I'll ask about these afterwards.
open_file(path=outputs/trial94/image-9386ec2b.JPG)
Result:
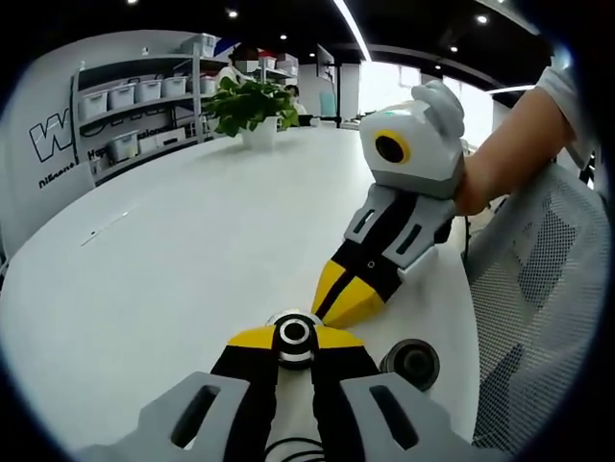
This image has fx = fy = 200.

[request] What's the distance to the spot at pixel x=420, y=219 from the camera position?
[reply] approximately 13.0 centimeters
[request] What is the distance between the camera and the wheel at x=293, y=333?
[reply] approximately 12.0 centimeters
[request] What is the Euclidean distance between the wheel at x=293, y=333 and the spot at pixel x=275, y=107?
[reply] approximately 71.7 centimeters
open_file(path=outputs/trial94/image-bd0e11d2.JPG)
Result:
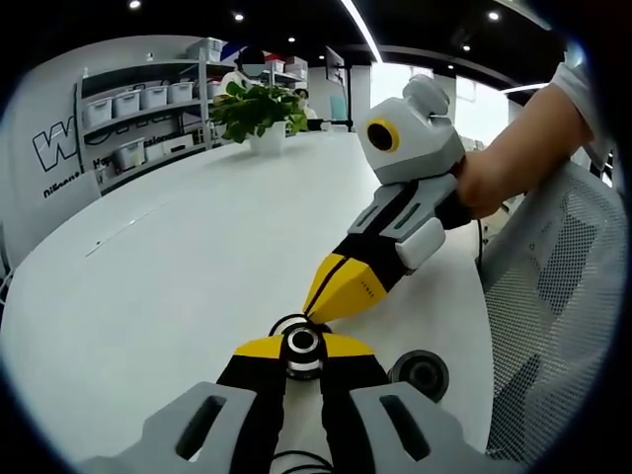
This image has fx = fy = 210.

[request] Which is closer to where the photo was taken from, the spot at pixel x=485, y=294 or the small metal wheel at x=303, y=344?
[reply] the small metal wheel at x=303, y=344
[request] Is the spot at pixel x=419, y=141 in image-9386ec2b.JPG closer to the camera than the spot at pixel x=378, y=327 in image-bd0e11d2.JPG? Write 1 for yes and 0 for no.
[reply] 1
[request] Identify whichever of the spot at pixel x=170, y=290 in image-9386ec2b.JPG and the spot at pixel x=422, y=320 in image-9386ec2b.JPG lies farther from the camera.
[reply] the spot at pixel x=170, y=290 in image-9386ec2b.JPG
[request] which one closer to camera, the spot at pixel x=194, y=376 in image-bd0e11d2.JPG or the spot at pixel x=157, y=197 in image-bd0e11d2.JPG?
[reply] the spot at pixel x=194, y=376 in image-bd0e11d2.JPG
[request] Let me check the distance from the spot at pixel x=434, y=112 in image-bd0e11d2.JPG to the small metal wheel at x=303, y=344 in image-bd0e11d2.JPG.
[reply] approximately 18.5 centimeters
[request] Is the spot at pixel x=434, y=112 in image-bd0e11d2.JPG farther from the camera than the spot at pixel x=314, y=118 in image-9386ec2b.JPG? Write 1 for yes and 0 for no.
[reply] 0
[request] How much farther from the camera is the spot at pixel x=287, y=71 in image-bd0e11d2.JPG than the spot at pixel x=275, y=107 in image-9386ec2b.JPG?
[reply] 244.1 centimeters
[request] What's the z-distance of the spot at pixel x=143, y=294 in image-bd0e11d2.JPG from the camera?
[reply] approximately 16.7 centimeters
